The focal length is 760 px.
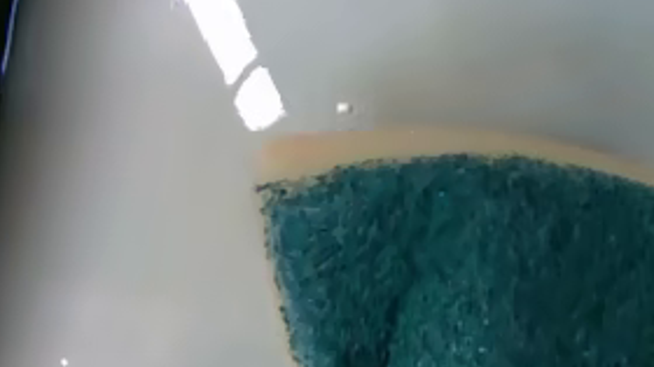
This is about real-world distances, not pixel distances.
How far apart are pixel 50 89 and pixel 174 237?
29 mm

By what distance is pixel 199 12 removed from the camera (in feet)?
0.408

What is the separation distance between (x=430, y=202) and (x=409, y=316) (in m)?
0.015

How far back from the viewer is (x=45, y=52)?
0.130 meters

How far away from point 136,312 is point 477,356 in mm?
61

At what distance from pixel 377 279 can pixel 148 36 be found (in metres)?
0.056

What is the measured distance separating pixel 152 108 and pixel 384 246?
0.049 m

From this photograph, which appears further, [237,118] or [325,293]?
[237,118]

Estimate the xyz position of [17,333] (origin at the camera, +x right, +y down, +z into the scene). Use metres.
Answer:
(-0.049, 0.025, 0.133)

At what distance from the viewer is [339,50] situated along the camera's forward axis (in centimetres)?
12.0

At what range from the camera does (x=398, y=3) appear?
0.386 ft

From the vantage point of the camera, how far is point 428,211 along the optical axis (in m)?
0.096

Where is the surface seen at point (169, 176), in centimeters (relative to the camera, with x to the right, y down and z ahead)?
(-2.4, -0.1, 12.7)

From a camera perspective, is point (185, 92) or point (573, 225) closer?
point (573, 225)

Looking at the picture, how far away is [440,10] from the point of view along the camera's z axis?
4.58 inches

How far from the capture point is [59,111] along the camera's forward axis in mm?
130

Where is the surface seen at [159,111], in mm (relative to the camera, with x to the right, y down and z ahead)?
(-25, -11, 127)

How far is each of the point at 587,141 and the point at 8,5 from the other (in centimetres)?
9.0

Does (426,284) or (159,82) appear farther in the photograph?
(159,82)

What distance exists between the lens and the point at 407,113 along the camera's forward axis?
0.389 feet

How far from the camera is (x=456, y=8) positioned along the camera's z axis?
11.6cm
